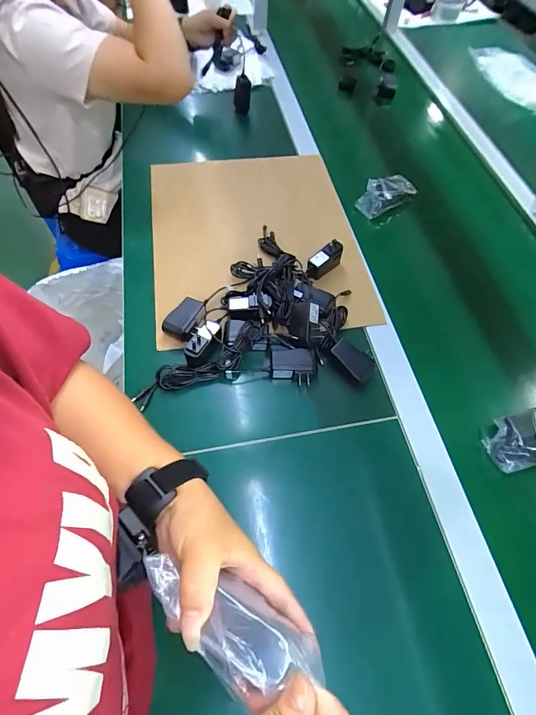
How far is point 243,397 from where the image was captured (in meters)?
0.584

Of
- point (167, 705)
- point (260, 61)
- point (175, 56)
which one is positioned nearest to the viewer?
point (167, 705)

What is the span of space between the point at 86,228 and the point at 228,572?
98.8 cm

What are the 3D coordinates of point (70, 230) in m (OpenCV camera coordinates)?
(-0.534, -0.342, 1.026)

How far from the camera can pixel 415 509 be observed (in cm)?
54.0

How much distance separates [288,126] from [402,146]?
1.233 feet

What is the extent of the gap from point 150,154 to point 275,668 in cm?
121.3

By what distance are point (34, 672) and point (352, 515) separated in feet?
1.475

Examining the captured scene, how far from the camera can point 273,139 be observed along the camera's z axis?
111.4cm

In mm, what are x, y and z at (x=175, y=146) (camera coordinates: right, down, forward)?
(-253, -579, 1044)

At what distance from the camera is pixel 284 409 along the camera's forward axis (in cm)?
57.4

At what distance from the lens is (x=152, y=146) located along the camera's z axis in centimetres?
106.3

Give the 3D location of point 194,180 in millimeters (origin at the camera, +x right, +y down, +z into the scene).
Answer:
(-157, -378, 810)

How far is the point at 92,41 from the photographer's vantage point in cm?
62.4

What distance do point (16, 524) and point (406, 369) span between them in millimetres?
546

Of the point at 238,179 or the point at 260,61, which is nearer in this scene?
the point at 238,179

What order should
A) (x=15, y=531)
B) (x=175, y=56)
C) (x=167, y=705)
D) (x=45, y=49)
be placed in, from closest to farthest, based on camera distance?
1. (x=15, y=531)
2. (x=167, y=705)
3. (x=45, y=49)
4. (x=175, y=56)

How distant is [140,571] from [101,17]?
1.166 m

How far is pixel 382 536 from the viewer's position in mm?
544

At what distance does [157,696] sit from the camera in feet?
1.435

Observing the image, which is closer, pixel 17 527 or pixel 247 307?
pixel 17 527

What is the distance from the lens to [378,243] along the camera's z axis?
82.9cm

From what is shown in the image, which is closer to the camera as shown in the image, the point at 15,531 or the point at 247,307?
the point at 15,531
